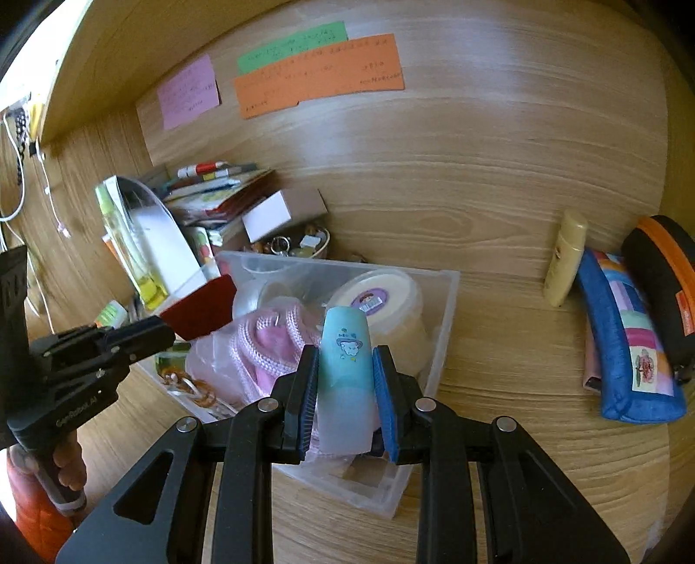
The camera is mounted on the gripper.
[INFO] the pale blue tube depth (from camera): 11 centimeters
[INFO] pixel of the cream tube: (564, 256)
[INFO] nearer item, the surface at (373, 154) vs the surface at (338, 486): The surface at (338, 486)
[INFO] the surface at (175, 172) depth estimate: 38 centimeters
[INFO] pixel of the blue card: Not found
